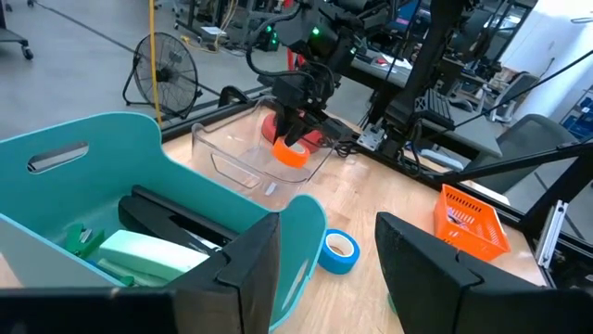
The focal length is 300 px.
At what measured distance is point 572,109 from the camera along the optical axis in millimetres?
4121

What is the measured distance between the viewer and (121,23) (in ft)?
12.339

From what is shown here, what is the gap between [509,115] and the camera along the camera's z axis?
14.816 feet

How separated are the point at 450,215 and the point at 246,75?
11.374ft

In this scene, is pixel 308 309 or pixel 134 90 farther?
pixel 134 90

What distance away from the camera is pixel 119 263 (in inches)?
11.54

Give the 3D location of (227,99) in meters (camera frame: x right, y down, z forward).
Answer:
(-0.181, -0.177, 0.759)

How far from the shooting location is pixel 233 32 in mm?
4443

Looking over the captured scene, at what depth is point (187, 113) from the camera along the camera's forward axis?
227.2 centimetres

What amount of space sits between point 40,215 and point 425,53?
0.678 m

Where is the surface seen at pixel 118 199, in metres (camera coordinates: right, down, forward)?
(-0.223, 0.036, 0.367)

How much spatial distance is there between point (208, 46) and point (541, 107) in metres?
4.893

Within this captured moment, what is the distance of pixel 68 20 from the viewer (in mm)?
3291

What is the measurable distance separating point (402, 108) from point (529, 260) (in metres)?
0.407

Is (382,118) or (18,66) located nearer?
(382,118)

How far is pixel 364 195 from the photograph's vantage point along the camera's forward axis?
60.2cm

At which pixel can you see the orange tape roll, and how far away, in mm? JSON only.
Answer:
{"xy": [291, 152], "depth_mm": 499}

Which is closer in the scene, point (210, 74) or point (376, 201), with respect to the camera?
point (376, 201)
